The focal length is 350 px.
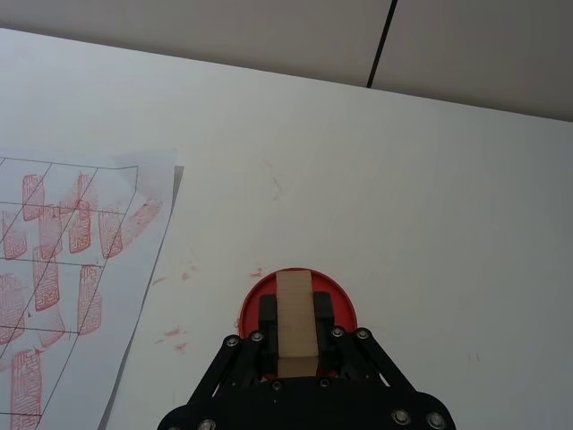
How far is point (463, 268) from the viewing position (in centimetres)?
23.1

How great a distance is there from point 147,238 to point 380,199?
0.525 ft

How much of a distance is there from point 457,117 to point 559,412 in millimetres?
229

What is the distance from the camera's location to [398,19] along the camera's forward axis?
12.78 inches

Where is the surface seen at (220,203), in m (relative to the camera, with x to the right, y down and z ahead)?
(-0.046, -0.008, 0.238)

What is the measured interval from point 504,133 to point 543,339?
0.583 ft

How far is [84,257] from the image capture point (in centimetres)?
20.9

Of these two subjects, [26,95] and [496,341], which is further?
[26,95]

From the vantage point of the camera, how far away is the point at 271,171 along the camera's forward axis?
0.26 meters

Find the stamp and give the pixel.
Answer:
(296, 294)

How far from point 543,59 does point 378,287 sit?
0.29 m

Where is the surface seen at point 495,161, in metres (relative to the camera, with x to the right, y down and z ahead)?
(0.170, -0.044, 0.286)

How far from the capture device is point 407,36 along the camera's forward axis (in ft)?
1.10

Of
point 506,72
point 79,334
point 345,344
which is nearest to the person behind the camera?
point 345,344

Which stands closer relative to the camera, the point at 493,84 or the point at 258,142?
the point at 258,142

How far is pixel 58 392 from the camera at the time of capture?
0.17 m

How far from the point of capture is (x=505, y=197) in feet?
0.87

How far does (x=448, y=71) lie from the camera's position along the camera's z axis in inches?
13.98
